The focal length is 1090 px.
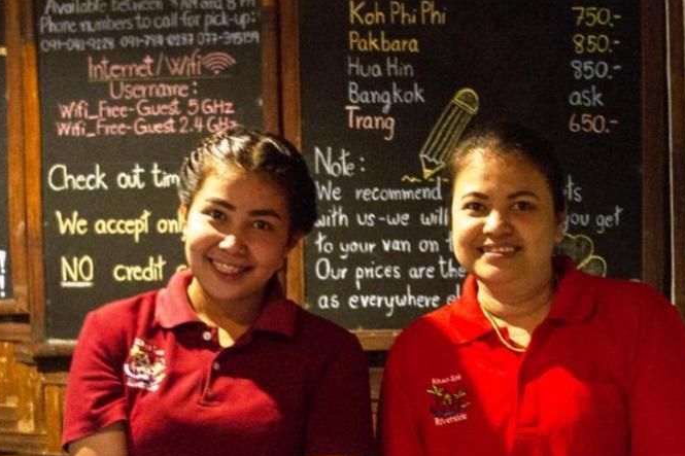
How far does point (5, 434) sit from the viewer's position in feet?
11.2

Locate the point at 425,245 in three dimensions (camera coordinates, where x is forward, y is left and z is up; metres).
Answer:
(3.36, -0.26, -0.05)

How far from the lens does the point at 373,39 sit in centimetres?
337

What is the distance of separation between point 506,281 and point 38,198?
5.77ft

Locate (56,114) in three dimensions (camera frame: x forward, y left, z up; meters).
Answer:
(3.42, 0.88, 0.35)

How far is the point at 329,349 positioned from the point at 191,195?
17.1 inches

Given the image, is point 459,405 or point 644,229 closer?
point 459,405

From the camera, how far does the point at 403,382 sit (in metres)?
2.19

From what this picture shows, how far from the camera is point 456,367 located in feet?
7.06

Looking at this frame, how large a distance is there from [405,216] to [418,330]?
3.72 feet

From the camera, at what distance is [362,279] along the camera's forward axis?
3.36 metres

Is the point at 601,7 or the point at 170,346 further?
the point at 601,7

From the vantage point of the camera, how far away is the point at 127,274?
3389 mm

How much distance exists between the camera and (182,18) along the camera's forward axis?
11.2 ft

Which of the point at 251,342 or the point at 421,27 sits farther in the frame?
the point at 421,27

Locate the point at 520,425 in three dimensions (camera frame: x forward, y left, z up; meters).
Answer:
(2.08, -0.34, -0.38)

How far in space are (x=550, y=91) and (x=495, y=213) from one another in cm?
126

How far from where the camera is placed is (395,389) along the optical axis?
2.20 m

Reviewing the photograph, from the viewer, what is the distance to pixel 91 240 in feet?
11.1

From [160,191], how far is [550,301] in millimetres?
1546

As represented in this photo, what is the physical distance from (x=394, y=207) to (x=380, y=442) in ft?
4.10
